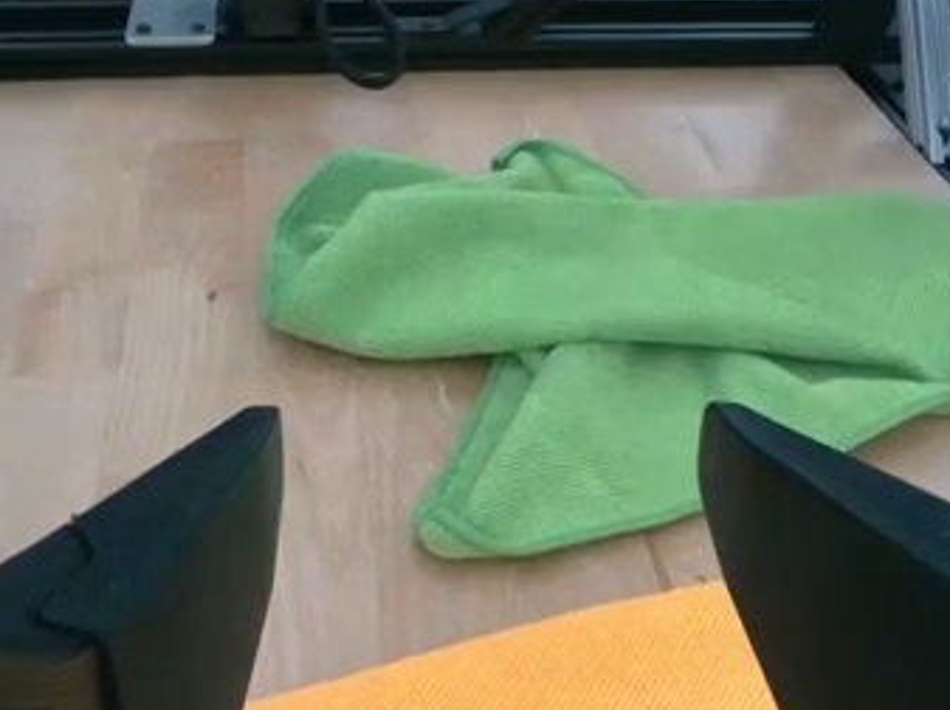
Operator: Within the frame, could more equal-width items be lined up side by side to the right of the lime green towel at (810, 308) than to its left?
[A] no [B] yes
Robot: A
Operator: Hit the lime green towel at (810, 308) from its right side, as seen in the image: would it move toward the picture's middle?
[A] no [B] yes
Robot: B
